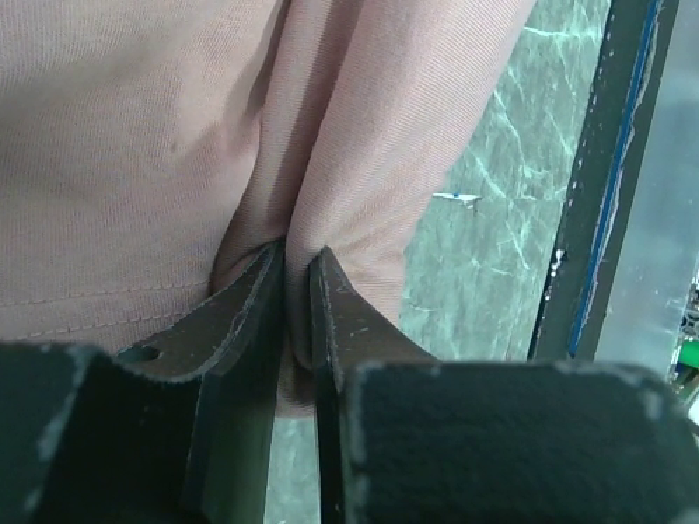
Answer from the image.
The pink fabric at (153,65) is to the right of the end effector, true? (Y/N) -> N.
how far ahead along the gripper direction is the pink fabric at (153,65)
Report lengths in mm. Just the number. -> 17
